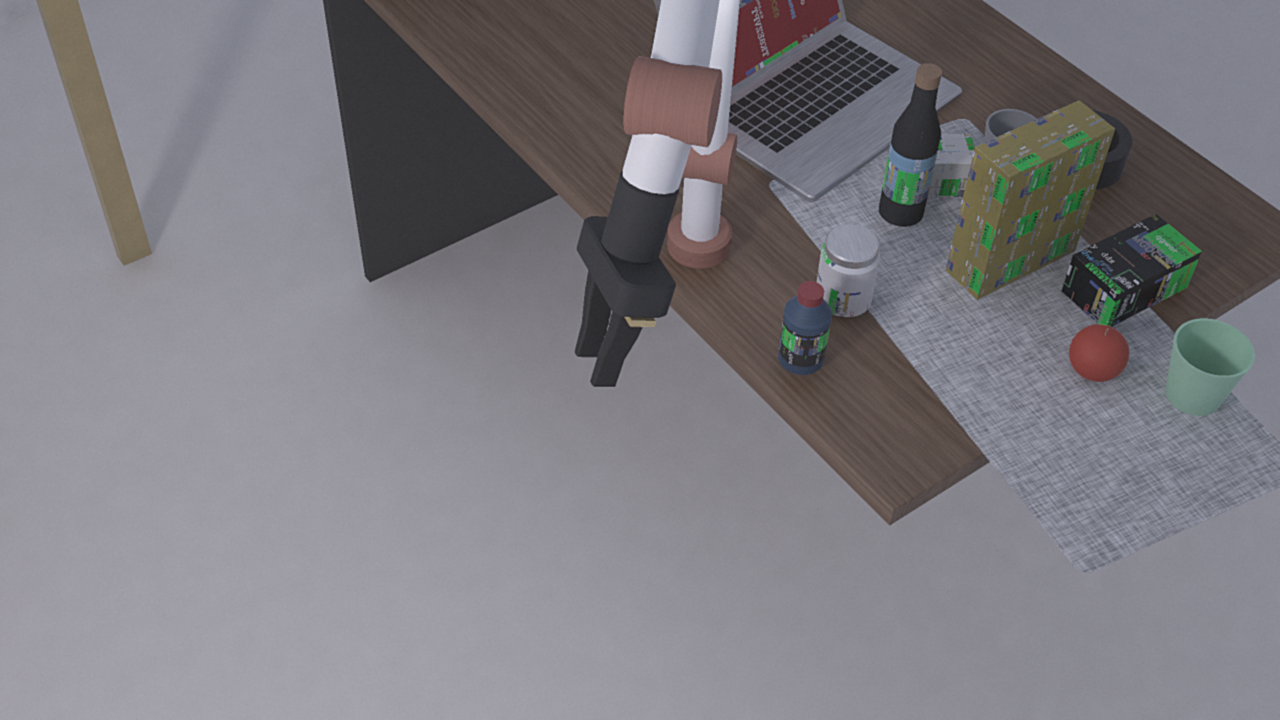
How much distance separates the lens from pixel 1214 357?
1.865m

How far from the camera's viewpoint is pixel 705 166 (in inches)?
73.87

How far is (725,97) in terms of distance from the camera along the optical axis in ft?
5.969

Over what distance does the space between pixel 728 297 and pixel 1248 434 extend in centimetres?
63.5

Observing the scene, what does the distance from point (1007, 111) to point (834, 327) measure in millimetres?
396

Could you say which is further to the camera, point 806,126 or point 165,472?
point 165,472

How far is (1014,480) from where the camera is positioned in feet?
5.853

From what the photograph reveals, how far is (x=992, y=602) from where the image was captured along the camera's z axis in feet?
8.340

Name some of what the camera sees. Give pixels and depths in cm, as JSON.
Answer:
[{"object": "cup", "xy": [1210, 356], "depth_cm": 186.8}]

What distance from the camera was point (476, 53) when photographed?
2.274 meters

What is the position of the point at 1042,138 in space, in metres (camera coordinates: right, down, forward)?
(0.476, -0.262, 1.860)

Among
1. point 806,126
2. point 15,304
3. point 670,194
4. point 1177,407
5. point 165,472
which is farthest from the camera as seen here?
point 15,304

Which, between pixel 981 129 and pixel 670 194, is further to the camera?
pixel 981 129

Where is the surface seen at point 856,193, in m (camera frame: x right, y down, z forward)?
(0.288, -0.222, 2.095)

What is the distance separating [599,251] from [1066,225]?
87.3 centimetres

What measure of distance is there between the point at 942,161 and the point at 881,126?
0.147 metres

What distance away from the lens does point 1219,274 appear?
79.20 inches

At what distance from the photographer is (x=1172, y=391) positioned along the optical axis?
72.88 inches
